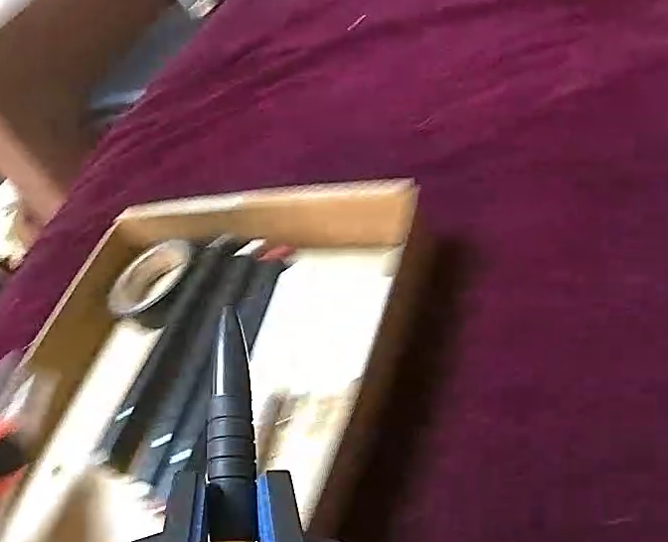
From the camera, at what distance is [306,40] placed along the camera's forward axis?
49.9cm

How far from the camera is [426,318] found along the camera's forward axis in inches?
10.18

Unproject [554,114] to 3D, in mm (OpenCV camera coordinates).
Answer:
(120, -85, 309)

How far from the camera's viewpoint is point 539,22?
1.216 ft

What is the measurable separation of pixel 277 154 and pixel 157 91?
237 mm

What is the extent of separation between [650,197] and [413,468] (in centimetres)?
15.8

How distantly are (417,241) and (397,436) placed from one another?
8.2 cm

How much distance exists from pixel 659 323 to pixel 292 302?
0.153 meters

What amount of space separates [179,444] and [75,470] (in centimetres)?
8.1

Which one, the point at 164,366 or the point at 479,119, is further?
the point at 479,119

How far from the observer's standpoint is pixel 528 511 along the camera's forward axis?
0.612ft

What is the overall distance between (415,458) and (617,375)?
0.081 meters

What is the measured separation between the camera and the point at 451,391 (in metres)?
0.230

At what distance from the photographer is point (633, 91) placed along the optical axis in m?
0.294

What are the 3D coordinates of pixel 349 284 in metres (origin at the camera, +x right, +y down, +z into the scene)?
(0.006, 0.006, 0.257)

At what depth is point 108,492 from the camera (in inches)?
10.33

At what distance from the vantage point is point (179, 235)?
0.350 metres

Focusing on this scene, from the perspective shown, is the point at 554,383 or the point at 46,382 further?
the point at 46,382

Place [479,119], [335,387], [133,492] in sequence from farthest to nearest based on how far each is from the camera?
[479,119] > [133,492] > [335,387]

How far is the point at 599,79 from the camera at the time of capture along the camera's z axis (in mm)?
310

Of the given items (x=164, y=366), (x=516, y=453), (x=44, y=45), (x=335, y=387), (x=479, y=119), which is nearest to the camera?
(x=516, y=453)

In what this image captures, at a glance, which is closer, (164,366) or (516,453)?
(516,453)

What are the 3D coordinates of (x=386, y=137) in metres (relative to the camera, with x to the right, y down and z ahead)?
(0.032, -0.079, 0.359)
